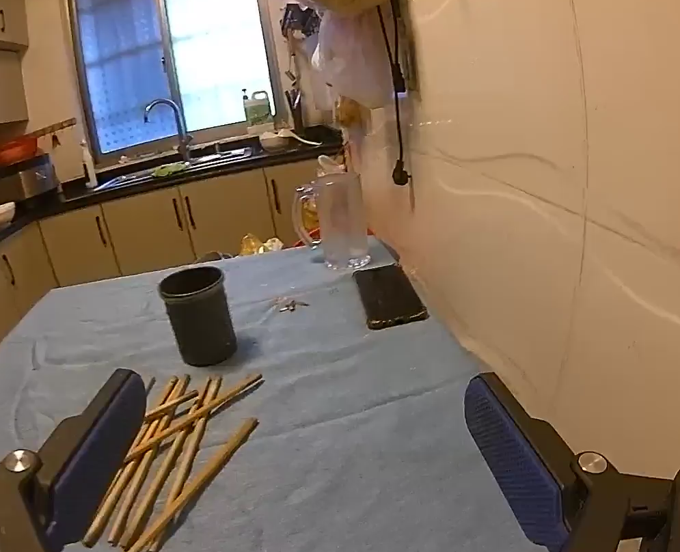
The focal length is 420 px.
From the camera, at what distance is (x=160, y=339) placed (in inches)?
21.40

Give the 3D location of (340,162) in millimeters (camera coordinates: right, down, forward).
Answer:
(6, -453, 1642)

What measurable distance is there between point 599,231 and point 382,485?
0.298 metres

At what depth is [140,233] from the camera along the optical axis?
1657 mm

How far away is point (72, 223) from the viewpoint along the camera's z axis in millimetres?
1578

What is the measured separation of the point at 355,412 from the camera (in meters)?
0.389

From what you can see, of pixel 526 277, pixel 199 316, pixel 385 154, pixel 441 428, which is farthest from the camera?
pixel 385 154

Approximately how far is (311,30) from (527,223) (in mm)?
1563

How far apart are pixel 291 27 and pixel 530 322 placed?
1839 mm

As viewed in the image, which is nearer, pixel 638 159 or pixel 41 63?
pixel 638 159

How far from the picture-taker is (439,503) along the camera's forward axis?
10.99 inches

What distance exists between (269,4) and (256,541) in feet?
7.630

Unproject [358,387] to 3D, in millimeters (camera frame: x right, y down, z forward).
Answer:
(20, 115, 423)

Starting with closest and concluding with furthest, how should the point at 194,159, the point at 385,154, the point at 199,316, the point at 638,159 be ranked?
1. the point at 638,159
2. the point at 199,316
3. the point at 385,154
4. the point at 194,159

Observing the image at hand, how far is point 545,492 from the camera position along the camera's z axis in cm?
7.3

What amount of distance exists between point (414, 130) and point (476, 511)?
2.360ft

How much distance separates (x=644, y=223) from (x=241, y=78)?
2.227 metres

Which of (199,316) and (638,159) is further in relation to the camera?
(199,316)

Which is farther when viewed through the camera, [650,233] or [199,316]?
[199,316]

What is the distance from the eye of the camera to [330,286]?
25.44 inches

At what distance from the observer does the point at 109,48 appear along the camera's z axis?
188.7cm

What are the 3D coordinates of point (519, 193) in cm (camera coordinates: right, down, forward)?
(22.5, -9.9, 48.5)

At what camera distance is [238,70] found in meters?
2.067
